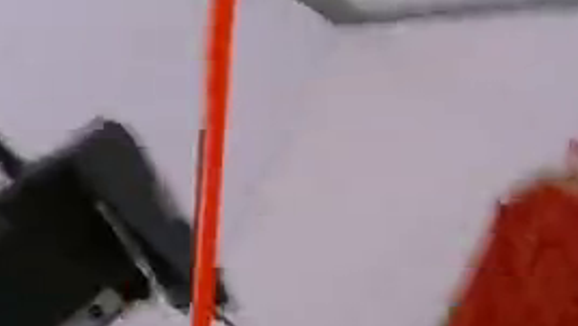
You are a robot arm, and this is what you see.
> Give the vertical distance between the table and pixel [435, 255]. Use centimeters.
0.0 cm
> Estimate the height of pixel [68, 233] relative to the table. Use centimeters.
29.7 cm
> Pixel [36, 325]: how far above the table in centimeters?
29.2 cm
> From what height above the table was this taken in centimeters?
35.2 cm
